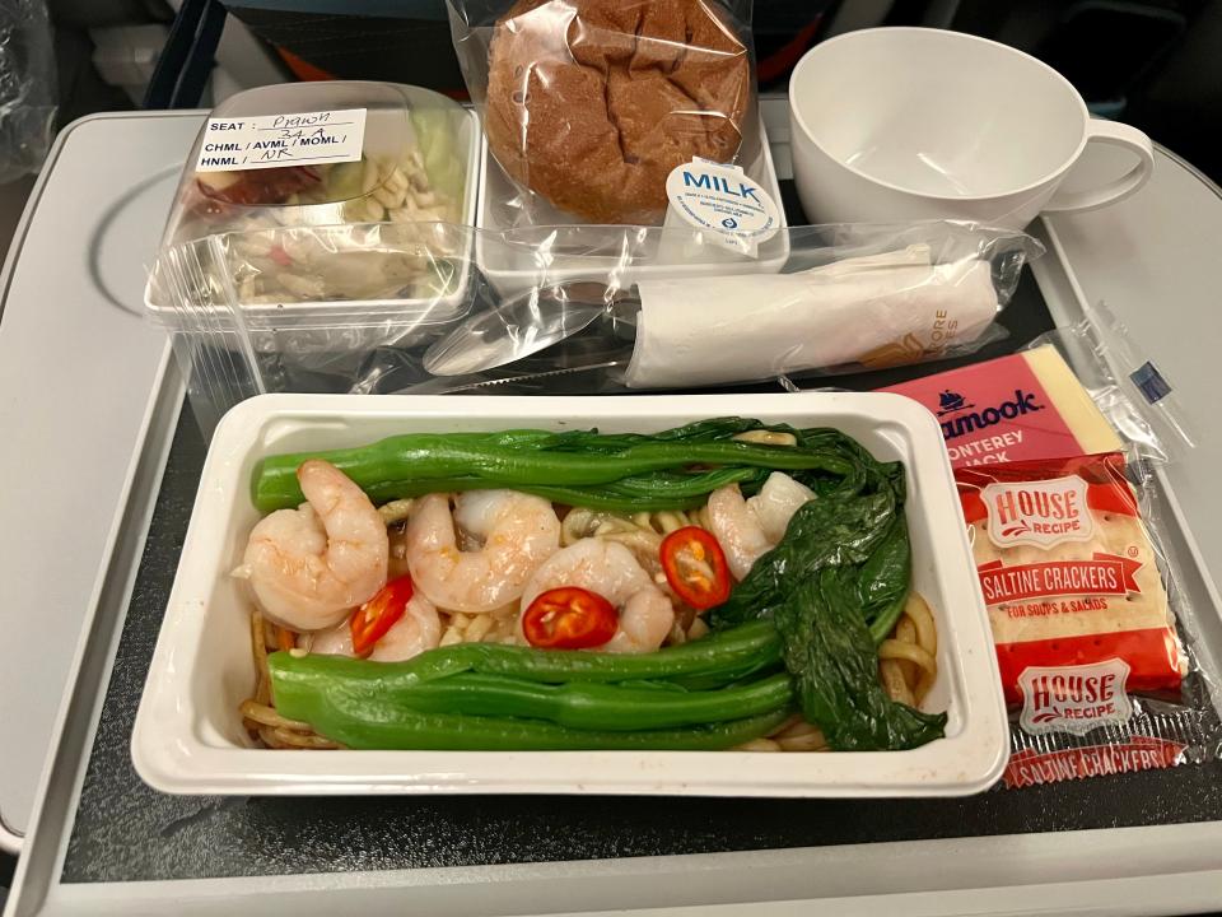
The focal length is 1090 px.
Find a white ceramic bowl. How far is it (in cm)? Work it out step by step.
Location: (222, 609)
Edges: (164, 622), (985, 615)
Size in pixels = sqrt((985 - 164)^2 + (622 - 615)^2) = 821 px
True size: about 18.0 cm
Distance from the camera = focal length * true size / size in pixels = 1090 * 18.0 / 821 = 23.9 cm
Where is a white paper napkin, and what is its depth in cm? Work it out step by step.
Location: (807, 320)
Edges: (637, 343), (996, 294)
Size in pixels = sqrt((996 - 637)^2 + (343 - 294)^2) = 362 px
True size: about 10.1 cm
Distance from the camera = focal length * true size / size in pixels = 1090 * 10.1 / 362 = 30.4 cm
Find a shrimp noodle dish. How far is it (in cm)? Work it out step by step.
Location: (588, 596)
Edges: (247, 591), (924, 601)
Size in pixels = sqrt((924 - 247)^2 + (601 - 591)^2) = 677 px
True size: about 15.6 cm
Distance from the camera = focal length * true size / size in pixels = 1090 * 15.6 / 677 = 25.1 cm
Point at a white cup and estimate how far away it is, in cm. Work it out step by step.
Location: (942, 133)
Edges: (789, 115), (1153, 158)
Size in pixels = sqrt((1153 - 789)^2 + (158 - 115)^2) = 367 px
True size: about 11.6 cm
Distance from the camera = focal length * true size / size in pixels = 1090 * 11.6 / 367 = 34.5 cm
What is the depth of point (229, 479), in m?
0.258
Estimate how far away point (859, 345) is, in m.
0.310
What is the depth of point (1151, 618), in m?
0.265
